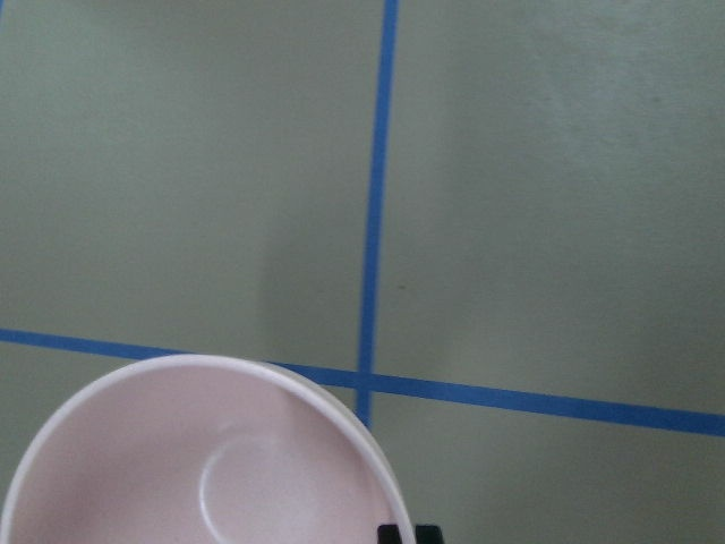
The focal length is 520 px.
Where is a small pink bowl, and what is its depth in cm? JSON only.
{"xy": [179, 448], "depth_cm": 19.1}
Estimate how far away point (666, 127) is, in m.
0.270
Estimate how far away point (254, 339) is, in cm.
32.8
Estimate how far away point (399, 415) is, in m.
0.292
